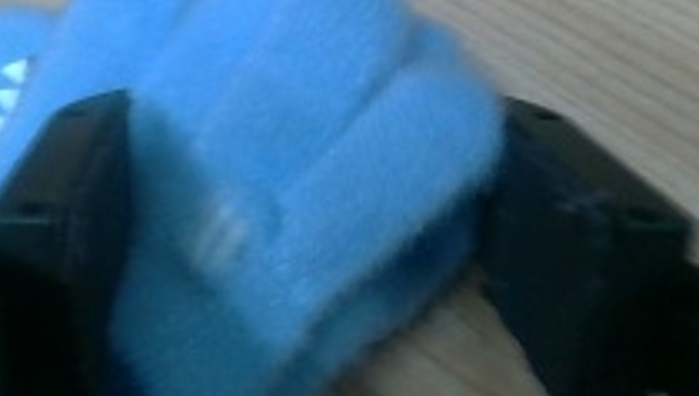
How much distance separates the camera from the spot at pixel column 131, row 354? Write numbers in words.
seventy-eight millimetres
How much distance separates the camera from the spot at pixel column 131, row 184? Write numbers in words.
eighty-five millimetres
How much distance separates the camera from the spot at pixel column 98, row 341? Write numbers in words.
seventy-three millimetres
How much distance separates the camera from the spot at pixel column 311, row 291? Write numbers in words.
seventy-eight millimetres
